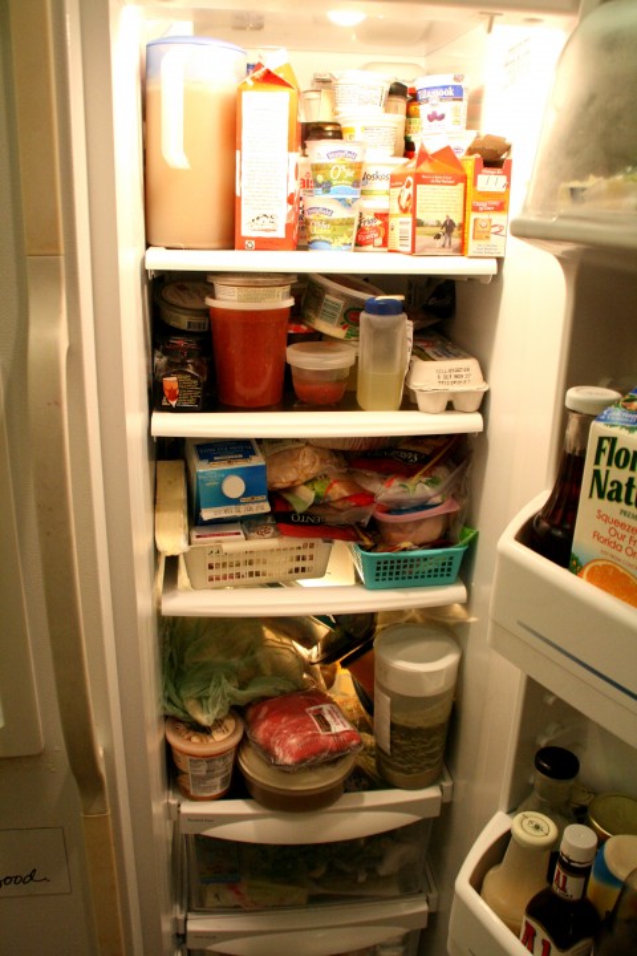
[request] Looking at this picture, how long is the plastic pitcher with beige liquid in feet?
[reply] 0.8 ft
[request] Which is nearer to us in this shot, the plastic pitcher with beige liquid or the condiment bottle located at (568, 477)?
[reply] the condiment bottle
[request] width of the white container with lid located at (413, 701) in feet?
[reply] 0.3 ft
